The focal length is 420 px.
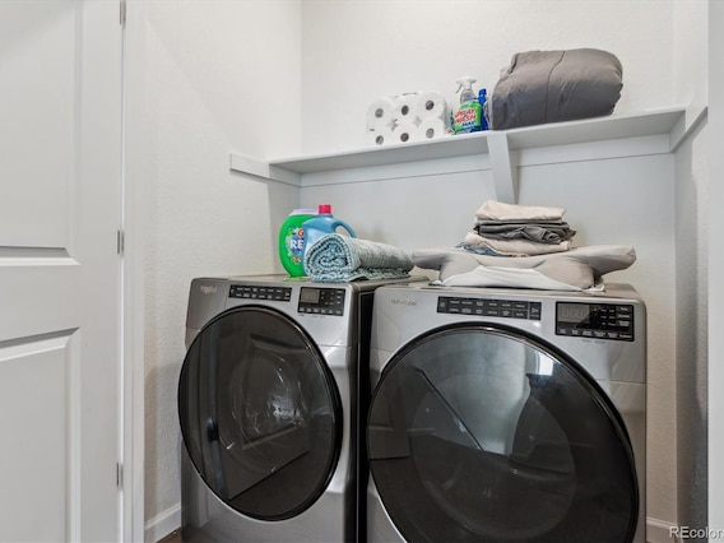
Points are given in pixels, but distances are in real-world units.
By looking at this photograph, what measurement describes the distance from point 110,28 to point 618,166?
1.80 m

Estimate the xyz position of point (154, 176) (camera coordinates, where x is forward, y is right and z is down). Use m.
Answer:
(1.45, -0.72, -0.33)

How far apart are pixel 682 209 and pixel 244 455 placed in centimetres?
159

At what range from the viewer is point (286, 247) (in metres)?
1.71

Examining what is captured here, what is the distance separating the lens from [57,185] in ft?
3.80

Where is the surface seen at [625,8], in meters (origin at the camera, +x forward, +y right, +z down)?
(1.62, 0.98, -0.98)

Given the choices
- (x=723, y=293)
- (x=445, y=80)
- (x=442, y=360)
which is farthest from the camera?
(x=445, y=80)

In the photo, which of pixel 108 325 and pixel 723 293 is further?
pixel 108 325

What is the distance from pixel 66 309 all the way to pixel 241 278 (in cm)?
51

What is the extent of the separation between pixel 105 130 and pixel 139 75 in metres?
0.24

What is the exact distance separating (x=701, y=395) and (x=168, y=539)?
1.71 metres

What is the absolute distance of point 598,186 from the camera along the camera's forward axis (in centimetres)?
165

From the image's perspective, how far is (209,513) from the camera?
52.8 inches

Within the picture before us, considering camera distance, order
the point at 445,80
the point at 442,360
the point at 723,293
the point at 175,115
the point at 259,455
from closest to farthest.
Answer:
the point at 723,293, the point at 442,360, the point at 259,455, the point at 175,115, the point at 445,80

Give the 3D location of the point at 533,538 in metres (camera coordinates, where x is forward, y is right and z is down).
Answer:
(0.96, 0.38, 0.59)

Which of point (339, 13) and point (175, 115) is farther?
point (339, 13)

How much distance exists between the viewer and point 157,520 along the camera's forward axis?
1.45 meters

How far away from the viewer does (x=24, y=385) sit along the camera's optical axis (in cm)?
109

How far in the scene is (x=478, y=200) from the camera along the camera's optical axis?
184 cm

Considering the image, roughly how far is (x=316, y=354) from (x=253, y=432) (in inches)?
13.1

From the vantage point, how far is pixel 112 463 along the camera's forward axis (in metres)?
1.32

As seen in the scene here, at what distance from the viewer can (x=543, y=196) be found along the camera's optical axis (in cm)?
174

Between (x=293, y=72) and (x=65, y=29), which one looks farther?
(x=293, y=72)
